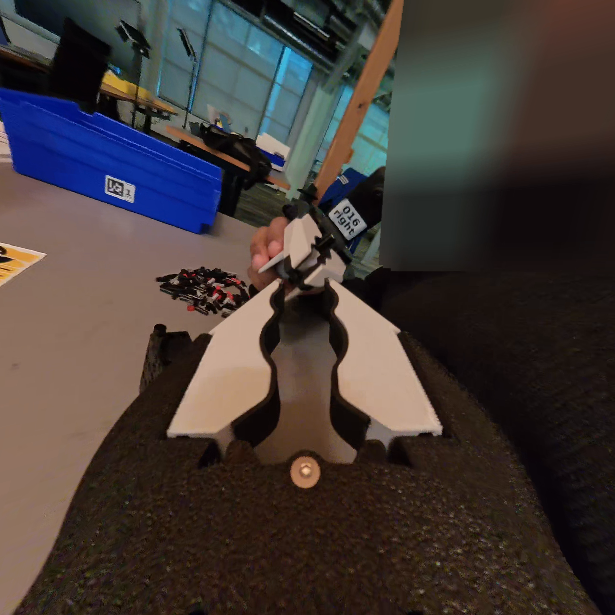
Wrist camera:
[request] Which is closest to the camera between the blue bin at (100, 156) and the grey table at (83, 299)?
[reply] The grey table is closer to the camera.
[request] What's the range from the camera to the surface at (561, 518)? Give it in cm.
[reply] Depth: 14 cm.
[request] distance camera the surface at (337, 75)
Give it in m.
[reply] 4.57 m.
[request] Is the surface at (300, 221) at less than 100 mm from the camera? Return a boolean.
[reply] false
